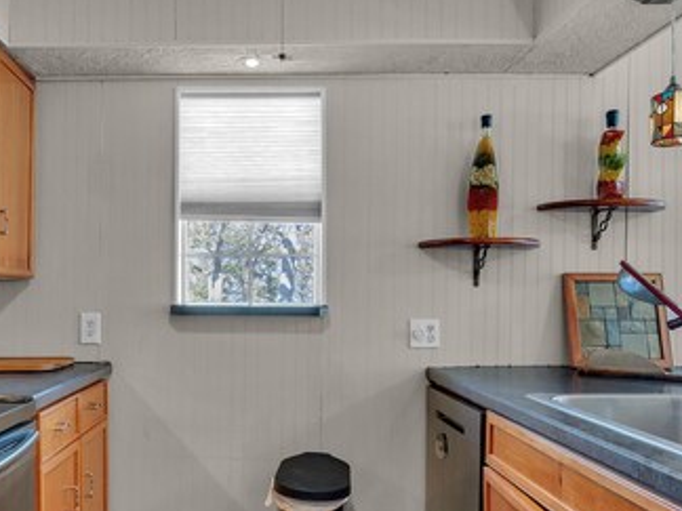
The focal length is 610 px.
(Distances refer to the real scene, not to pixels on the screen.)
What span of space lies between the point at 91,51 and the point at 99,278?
34.1 inches

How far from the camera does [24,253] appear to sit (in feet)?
7.38

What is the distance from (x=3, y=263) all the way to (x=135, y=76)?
3.08 ft

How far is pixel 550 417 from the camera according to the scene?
146cm

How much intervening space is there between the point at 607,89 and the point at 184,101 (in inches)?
66.6

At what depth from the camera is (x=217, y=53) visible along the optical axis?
2.32m

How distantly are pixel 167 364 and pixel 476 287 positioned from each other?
50.7 inches

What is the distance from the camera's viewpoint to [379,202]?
2.54 m

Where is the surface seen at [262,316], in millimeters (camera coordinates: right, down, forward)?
(-327, 251, 2435)

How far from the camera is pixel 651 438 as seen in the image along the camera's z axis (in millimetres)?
1226

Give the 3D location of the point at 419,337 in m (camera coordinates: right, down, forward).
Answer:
(0.30, 0.34, 2.51)

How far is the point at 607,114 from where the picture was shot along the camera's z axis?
2.57 metres

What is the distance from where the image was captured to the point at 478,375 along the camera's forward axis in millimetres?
2269

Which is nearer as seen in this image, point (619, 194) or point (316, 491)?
point (316, 491)

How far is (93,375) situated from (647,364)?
2.02m

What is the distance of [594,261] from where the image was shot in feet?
8.64

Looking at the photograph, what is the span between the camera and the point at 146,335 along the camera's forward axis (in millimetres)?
2385

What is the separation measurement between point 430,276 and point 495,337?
0.36 m

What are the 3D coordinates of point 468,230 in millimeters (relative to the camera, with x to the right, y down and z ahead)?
(487, -89, 2570)

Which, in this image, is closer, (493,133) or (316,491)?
(316,491)
